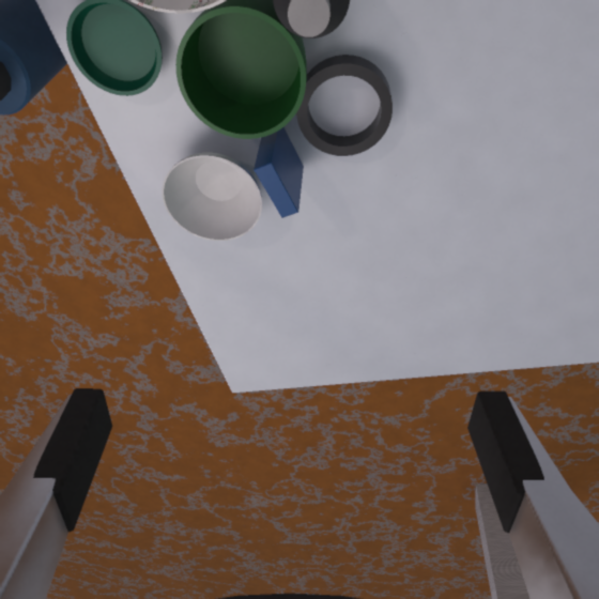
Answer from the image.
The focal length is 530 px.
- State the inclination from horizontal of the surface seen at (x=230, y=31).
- 0°
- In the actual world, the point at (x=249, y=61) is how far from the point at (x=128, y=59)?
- 12.5 cm
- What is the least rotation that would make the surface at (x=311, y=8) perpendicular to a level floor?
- 90°
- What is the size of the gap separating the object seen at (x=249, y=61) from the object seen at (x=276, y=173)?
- 1.5 cm
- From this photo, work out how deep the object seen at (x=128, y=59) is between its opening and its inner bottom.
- 1.5 cm
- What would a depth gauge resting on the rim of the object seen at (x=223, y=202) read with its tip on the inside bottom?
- 4.2 cm
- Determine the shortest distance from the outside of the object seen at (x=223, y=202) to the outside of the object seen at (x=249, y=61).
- 3.9 cm
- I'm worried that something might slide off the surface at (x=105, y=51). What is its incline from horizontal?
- 0°
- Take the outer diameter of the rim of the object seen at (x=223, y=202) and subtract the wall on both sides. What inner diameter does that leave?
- 11.1 cm
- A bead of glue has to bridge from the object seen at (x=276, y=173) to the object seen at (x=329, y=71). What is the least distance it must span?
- 2.1 cm
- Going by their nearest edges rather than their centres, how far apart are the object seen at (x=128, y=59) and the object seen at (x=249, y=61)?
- 2.7 cm
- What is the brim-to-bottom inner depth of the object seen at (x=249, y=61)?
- 5.9 cm
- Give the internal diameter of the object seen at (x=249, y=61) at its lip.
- 11.0 cm
